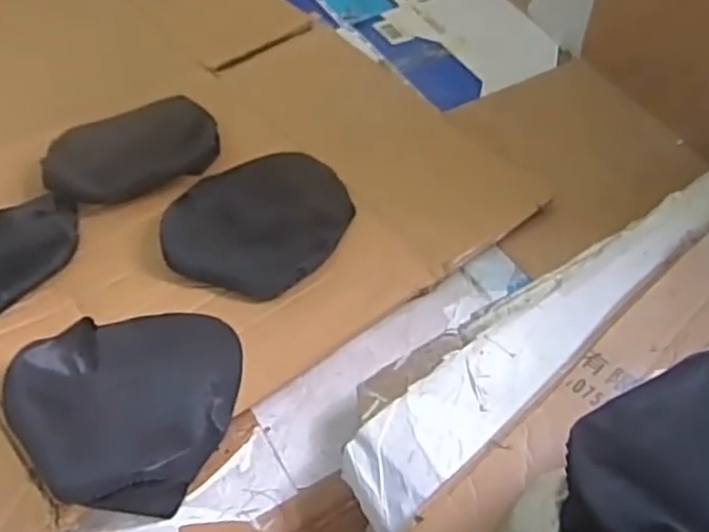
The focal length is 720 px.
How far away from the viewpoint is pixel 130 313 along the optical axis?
1.016 meters

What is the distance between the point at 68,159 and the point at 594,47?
880 mm

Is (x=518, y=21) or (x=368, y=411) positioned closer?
(x=368, y=411)

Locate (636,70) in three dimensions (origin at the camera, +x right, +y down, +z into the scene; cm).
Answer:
(47.7, -32.8, 120.6)

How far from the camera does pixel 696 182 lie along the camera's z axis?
1.012m

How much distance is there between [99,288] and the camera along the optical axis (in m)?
1.052

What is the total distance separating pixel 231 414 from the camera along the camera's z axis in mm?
897

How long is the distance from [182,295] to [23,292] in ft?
0.641

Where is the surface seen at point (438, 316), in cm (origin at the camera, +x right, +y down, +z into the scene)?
(11.8, 7.2, 99.9)

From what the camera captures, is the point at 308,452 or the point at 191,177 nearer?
the point at 308,452

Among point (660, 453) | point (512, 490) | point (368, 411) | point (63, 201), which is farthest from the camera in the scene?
point (63, 201)

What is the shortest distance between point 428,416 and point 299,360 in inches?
8.98

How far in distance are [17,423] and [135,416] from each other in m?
0.121

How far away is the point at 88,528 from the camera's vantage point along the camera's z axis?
0.834 meters

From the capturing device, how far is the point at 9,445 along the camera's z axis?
86.4cm

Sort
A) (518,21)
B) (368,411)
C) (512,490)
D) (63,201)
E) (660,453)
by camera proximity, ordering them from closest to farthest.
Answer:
(660,453) < (512,490) < (368,411) < (63,201) < (518,21)

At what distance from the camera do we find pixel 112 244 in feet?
3.596

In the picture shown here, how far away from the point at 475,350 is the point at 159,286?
454mm

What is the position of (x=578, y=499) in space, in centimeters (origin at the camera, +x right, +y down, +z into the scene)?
(17.8, 18.6, 54.0)

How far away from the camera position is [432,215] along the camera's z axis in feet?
3.587

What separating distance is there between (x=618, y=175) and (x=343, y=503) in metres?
0.636

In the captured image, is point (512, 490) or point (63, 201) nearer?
point (512, 490)

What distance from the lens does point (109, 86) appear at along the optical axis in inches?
51.04
